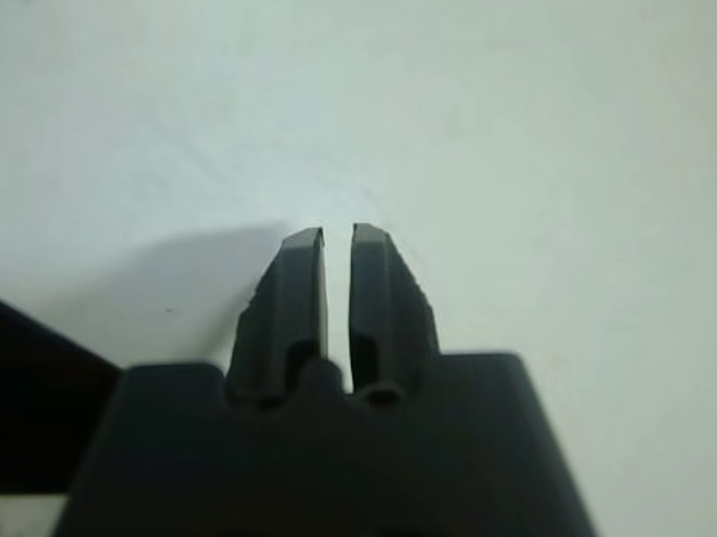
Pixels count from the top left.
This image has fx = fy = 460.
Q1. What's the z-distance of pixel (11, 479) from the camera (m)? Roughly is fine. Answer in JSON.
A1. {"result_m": 0.09}

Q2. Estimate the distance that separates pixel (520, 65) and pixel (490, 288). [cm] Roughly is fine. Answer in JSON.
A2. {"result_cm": 10}

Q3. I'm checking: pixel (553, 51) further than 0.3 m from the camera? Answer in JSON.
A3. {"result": false}

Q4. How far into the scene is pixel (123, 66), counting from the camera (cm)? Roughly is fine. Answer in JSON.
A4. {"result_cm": 10}

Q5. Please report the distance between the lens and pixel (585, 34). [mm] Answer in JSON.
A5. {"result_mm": 225}

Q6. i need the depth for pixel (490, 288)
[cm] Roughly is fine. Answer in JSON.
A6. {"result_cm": 18}

